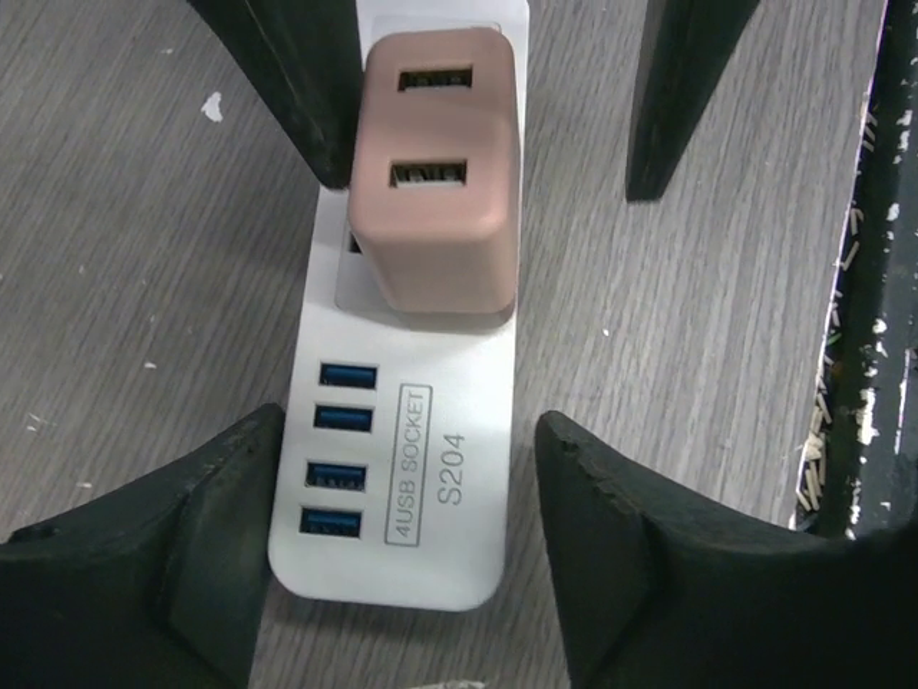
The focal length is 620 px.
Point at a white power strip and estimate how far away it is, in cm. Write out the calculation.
Position in the image: (389, 501)
Endpoints: (291, 389), (511, 419)
Size in the image = sqrt((511 - 291)^2 + (419 - 389)^2) = 222 px
Actual size ≈ 4.8 cm
Depth = focal length * actual size / size in the image = 620 * 4.8 / 222 = 13.4 cm
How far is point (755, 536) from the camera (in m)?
0.073
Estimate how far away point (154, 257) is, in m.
0.177
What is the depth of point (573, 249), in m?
0.176
